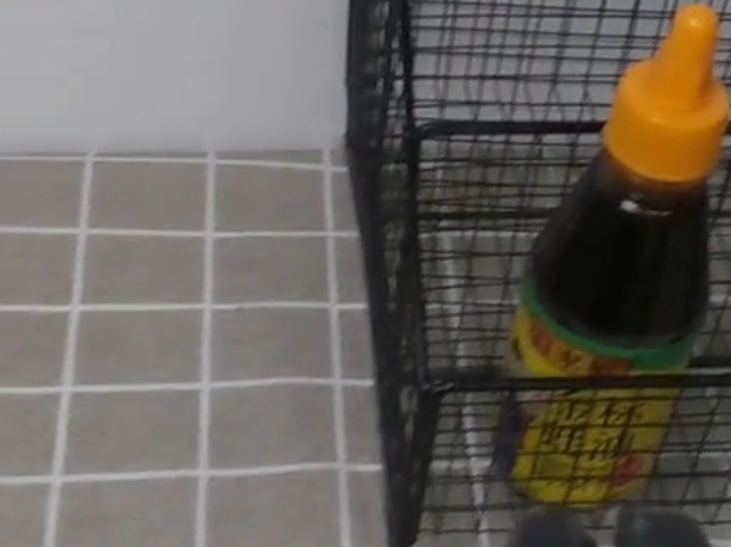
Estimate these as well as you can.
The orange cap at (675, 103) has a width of 3 cm.
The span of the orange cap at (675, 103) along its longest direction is 5 cm.
